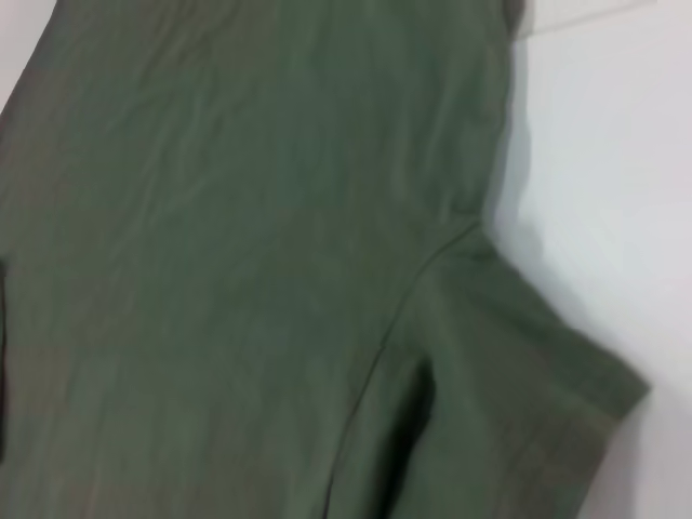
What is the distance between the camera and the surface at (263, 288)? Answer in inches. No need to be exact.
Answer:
14 in
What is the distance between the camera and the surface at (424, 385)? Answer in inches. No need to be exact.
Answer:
11 in
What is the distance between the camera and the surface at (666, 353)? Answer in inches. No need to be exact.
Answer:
10 in
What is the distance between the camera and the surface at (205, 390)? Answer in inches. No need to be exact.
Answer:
14 in
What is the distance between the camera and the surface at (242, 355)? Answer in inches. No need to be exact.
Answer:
13 in
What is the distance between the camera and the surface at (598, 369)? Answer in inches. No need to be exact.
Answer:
10 in
